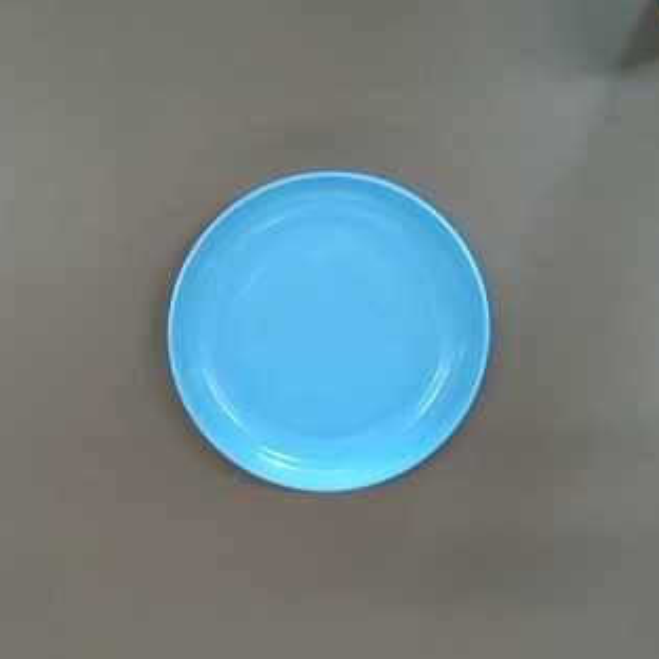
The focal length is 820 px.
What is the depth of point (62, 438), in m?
0.549
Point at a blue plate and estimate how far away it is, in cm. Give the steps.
Pixel: (331, 329)
Edge pixels: (167, 332), (491, 332)
Size in the image = 491 - 167 = 324 px
Actual size: about 20.3 cm
Depth = focal length * actual size / size in the image = 820 * 20.3 / 324 = 51.4 cm
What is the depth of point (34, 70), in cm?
51.2
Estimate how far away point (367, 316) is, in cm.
52.3
